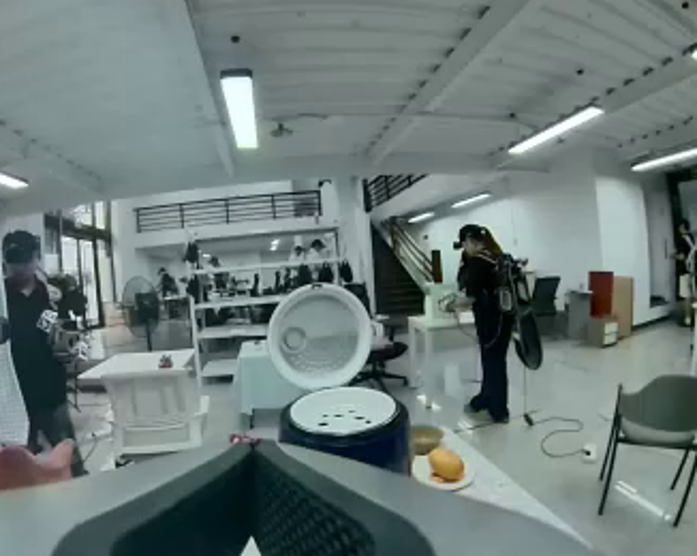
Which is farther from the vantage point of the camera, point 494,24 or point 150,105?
point 150,105

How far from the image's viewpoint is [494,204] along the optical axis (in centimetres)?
545.9

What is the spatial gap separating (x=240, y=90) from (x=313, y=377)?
6.274ft

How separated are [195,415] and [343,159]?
12.662ft

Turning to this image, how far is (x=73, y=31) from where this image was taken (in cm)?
119.1

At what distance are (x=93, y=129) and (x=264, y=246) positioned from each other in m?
2.38

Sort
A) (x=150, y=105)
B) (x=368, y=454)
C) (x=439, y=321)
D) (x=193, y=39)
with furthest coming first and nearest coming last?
(x=439, y=321), (x=150, y=105), (x=193, y=39), (x=368, y=454)

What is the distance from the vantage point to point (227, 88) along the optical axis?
1803mm

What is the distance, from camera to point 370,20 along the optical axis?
1896mm

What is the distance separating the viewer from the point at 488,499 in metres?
0.64

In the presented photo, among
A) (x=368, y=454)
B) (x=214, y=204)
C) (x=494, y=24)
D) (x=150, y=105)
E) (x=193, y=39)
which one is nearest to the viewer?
(x=368, y=454)

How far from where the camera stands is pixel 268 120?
267.8cm

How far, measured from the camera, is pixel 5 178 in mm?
1936

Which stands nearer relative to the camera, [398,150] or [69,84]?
[69,84]

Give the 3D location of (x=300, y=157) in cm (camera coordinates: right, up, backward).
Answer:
(-61.0, 166.7, -428.2)

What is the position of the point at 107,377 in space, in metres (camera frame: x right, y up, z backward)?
(-1.230, -0.531, -1.331)

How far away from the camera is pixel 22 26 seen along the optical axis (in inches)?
37.72

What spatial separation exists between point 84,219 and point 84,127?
100.63 inches

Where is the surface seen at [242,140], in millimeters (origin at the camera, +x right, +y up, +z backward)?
(-885, 1236, -2624)

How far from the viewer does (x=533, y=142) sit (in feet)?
10.67

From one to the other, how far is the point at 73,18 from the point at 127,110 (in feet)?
3.86

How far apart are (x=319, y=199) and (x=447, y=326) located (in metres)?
2.51

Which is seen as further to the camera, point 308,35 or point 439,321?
point 439,321
